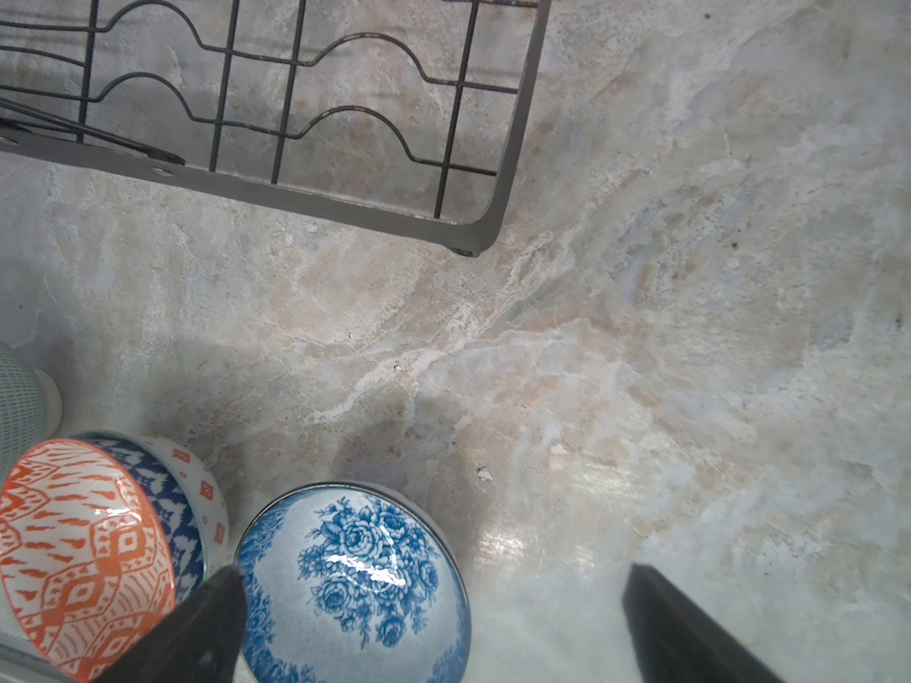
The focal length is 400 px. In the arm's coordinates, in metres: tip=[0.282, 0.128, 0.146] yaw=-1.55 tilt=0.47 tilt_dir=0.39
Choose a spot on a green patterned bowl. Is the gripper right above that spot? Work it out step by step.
Green patterned bowl: at (6, 399)
Spot straight below the gripper: (475, 446)
Offset right in the picture ≈ -0.257 m
Offset up in the picture ≈ 0.025 m
Picture right, in the arm's axes = (cos(yaw), sin(yaw)) = (cos(-1.55), sin(-1.55)) = (0.021, -1.000)
Picture up, in the arm's axes = (-sin(yaw), cos(yaw)) = (1.000, 0.021)
Move = offset right · picture right + offset up · picture up = -0.257 · (0.021, -1.000) + 0.025 · (1.000, 0.021) = (0.020, 0.258) m
New position = tip + move = (0.282, 0.128) + (0.020, 0.258) = (0.302, 0.386) m
Length of the move = √(0.020² + 0.258²) = 0.259 m
Lined up (within 0.02 m)? 0.259 ≥ 0.02, so no
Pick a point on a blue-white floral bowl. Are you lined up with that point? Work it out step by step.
Blue-white floral bowl: at (357, 640)
Spot straight below the gripper: (475, 446)
Offset right in the picture ≈ -0.064 m
Offset up in the picture ≈ -0.102 m
Picture right, in the arm's axes = (cos(yaw), sin(yaw)) = (cos(-1.55), sin(-1.55)) = (0.021, -1.000)
Picture up, in the arm's axes = (-sin(yaw), cos(yaw)) = (1.000, 0.021)
Move = offset right · picture right + offset up · picture up = -0.064 · (0.021, -1.000) + (-0.102) · (1.000, 0.021) = (-0.103, 0.062) m
New position = tip + move = (0.282, 0.128) + (-0.103, 0.062) = (0.179, 0.190) m
Length of the move = √((-0.103)² + 0.062²) = 0.120 m
Lined up (within 0.02 m)? 0.120 ≥ 0.02, so no
